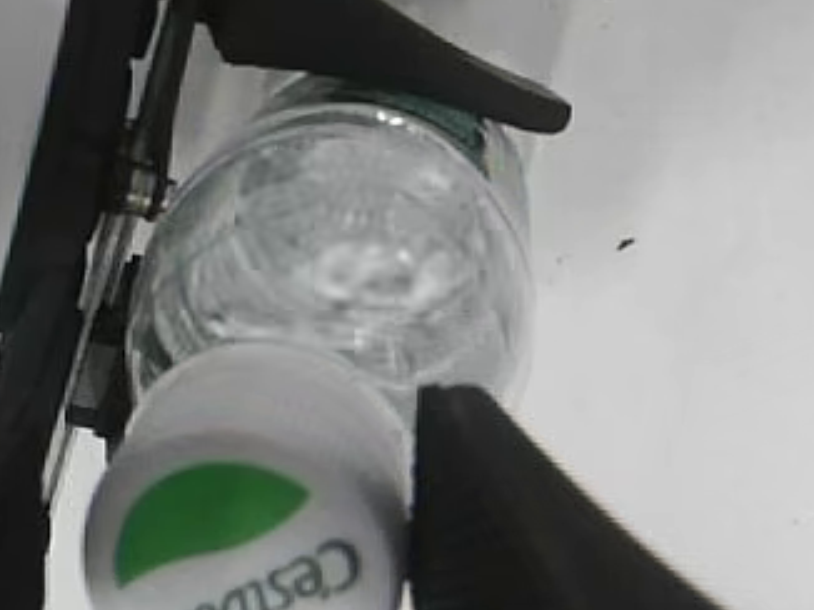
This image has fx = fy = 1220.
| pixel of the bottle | column 360, row 233 |
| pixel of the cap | column 240, row 566 |
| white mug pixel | can't see any white mug |
